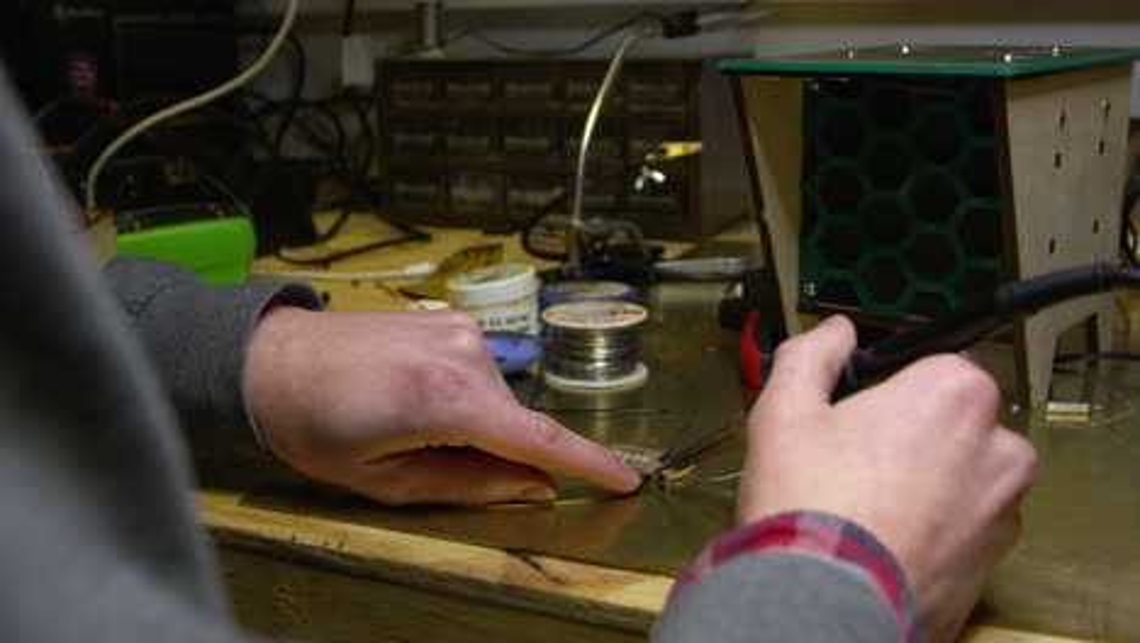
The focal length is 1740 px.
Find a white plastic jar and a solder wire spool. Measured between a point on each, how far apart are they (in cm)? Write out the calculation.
White plastic jar: at (498, 298), depth ≈ 101.2 cm
Solder wire spool: at (595, 344), depth ≈ 96.5 cm
Offset in the image plane ≈ 6.2 cm
Depth offset = 101.2 - 96.5 = 4.7 cm
Distance = sqrt(offset in the image plane^2 + depth offset^2) = sqrt(6.2^2 + 4.7^2) = 7.8 cm
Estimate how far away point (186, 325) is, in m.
0.847
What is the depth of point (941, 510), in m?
0.672
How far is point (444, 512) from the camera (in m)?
0.815
